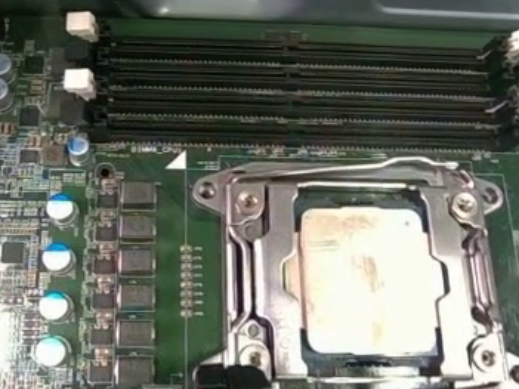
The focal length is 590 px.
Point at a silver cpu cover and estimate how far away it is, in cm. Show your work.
Position in the image: (360, 298)
Endpoints: (224, 291), (493, 281)
Apparent size = √((493 − 224)² + (291 − 281)²) = 269 px
Real size ≈ 8.3 cm
Distance from the camera = focal length × real size ÷ apparent size = 590 × 8.3 ÷ 269 = 18.2 cm
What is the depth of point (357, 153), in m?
0.19
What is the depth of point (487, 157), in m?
0.20
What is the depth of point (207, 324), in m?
0.17
